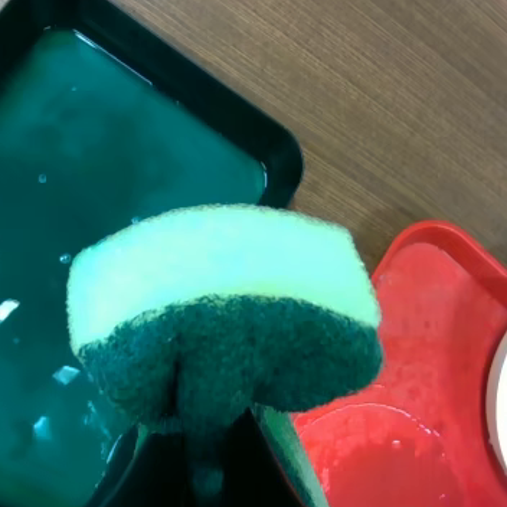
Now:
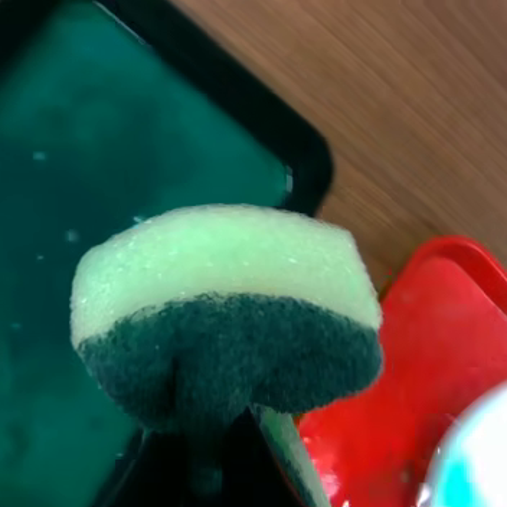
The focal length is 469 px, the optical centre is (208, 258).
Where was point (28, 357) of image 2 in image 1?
[28, 355]
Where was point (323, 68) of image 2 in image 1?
[291, 74]
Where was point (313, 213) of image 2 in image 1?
[288, 206]
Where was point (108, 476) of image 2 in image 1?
[110, 466]
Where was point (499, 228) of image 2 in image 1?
[478, 212]
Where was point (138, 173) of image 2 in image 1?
[123, 180]
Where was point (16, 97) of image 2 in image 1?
[8, 119]
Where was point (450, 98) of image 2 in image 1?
[417, 94]
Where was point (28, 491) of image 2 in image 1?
[34, 483]
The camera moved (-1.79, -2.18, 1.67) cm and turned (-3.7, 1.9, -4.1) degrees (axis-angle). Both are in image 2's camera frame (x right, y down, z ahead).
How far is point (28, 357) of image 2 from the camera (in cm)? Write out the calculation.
Match in image 1: (28, 355)
Lens distortion: small
Corrected for the turn = (28, 355) rotated by (3.7, -1.9, 4.1) degrees = (6, 311)
Disparity in y = 311 − 357 = -46 px
Pixels from centre = 311 − 258 = 53 px
Depth = (focal length × move down − pixels from centre × move ahead) / disparity = (469 × (-2.18) − 53 × 1.67) / (-46) = (-1022.42 − 88.51) / (-46) = -1110.93 / (-46) = 24.2 cm
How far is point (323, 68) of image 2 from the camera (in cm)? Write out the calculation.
Match in image 1: (291, 74)
Lens distortion: small
Corrected for the turn = (291, 74) rotated by (3.7, -1.9, 4.1) degrees = (291, 45)
Disparity in x = 291 − 323 = -32 px
Pixels from centre = 291 − 208 = 83 px
Depth = (focal length × move right − pixels from centre × move ahead) / disparity = (469 × (-1.79) − 83 × 1.67) / (-32) = (-839.51 − 138.61) / (-32) = -978.12 / (-32) = 30.6 cm
